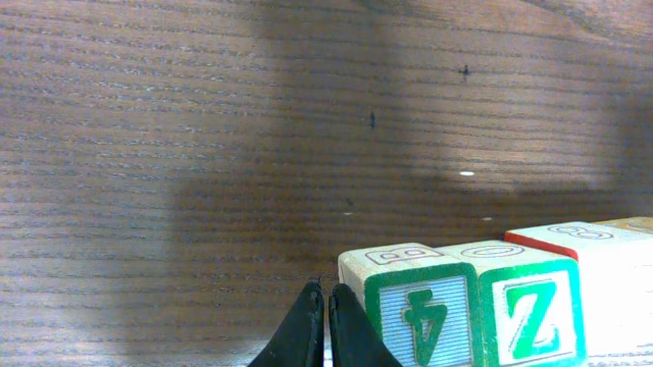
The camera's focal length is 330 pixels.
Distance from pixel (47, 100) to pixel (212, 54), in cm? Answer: 4.8
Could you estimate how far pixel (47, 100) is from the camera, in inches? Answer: 3.7
